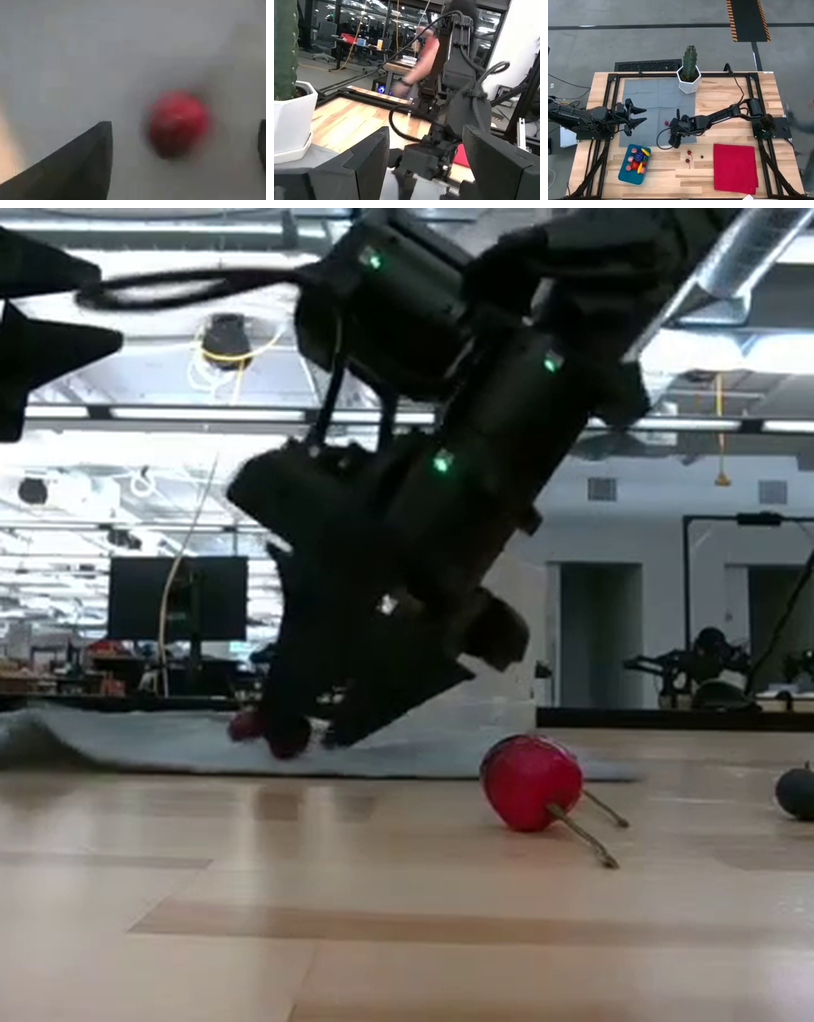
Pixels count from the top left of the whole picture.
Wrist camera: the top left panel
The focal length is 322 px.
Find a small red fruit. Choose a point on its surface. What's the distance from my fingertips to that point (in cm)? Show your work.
Where the fingertips would meet: pixel (186, 131), depth ~ 10.9 cm
Small red fruit: pixel (176, 124), depth ~ 11.1 cm
Ahead = object depth - fingertip depth = 11.1 - 10.9 = 0.2 cm
Right of the fingertips ~ -0.3 cm
Down from the fingertips ~ -0.2 cm
Total distance = sqrt(ahead**2 + right**2 + down**2) = sqrt(0.2**2 + (-0.3)**2 + (-0.2)**2) = 0.4 cm
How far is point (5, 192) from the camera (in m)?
0.061
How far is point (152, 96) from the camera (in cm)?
12.2
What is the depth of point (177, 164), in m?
0.115
